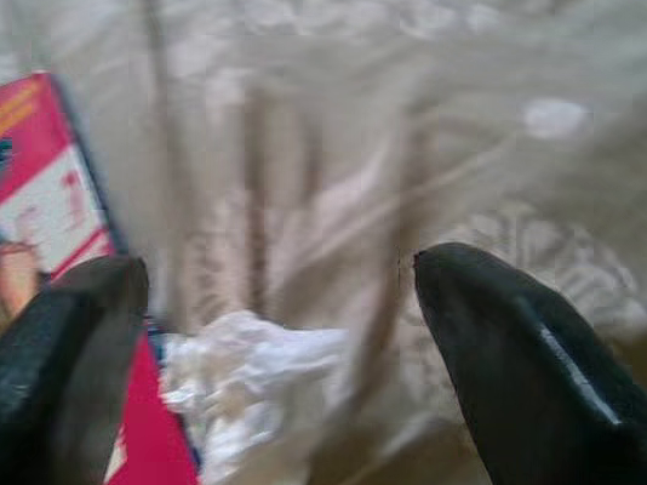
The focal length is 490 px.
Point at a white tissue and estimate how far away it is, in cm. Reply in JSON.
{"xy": [250, 384], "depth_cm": 13.5}
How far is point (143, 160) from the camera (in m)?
0.200
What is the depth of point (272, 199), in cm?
18.3
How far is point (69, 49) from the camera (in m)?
0.236
